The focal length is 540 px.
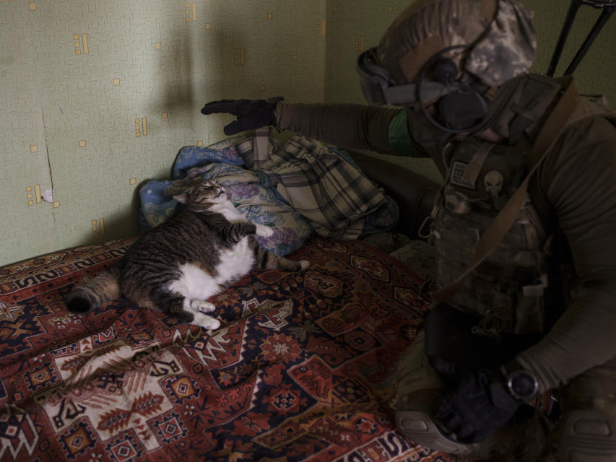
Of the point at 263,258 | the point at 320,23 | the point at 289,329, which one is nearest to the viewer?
the point at 289,329

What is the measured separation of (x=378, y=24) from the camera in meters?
2.68

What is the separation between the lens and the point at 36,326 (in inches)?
78.9

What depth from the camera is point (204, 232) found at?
93.8 inches

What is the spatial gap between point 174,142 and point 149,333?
1.05 m

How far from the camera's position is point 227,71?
8.82ft

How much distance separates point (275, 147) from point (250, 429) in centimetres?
156

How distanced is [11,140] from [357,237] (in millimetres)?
1513

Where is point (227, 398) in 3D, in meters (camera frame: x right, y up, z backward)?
(-0.24, -0.51, -1.65)

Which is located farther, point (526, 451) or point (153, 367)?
point (153, 367)

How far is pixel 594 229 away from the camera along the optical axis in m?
1.21

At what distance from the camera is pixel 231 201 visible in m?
2.56

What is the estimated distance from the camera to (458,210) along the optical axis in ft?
4.90

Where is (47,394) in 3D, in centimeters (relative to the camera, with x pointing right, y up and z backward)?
(-79, -50, -168)

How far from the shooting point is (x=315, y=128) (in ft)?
6.39

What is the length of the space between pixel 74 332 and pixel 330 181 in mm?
1291

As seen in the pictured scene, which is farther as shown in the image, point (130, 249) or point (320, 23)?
point (320, 23)

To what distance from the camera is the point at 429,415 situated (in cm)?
139

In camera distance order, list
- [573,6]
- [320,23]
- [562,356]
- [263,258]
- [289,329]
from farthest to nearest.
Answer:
[320,23] > [263,258] > [289,329] > [573,6] > [562,356]

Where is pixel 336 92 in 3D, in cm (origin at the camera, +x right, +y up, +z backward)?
(16, 78, -307)

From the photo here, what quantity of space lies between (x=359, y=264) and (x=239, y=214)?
62 cm

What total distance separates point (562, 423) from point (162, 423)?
1.07m

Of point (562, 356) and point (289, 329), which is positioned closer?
point (562, 356)
